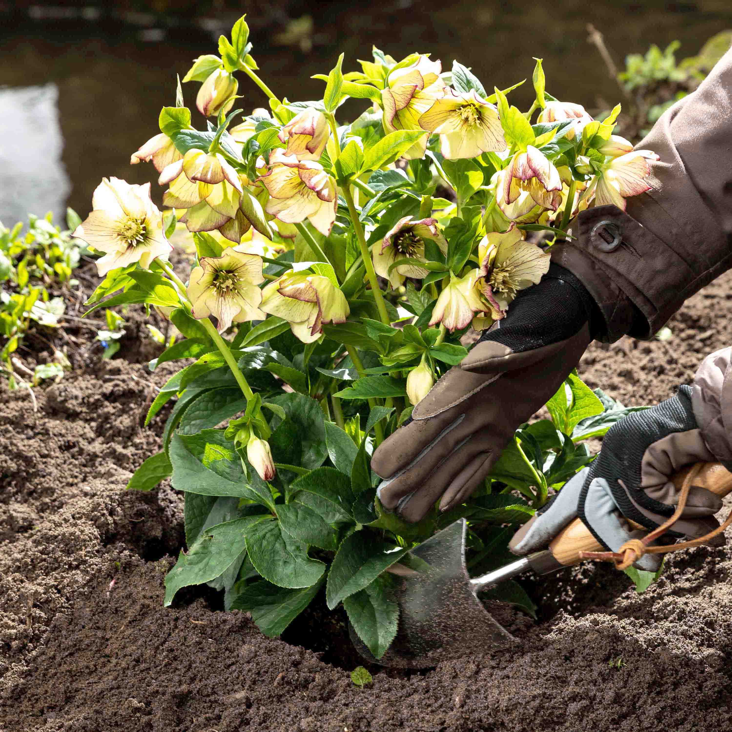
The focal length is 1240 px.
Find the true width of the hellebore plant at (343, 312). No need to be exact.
38 cm

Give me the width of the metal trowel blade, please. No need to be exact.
10 cm

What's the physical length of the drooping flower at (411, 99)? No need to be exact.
6 cm

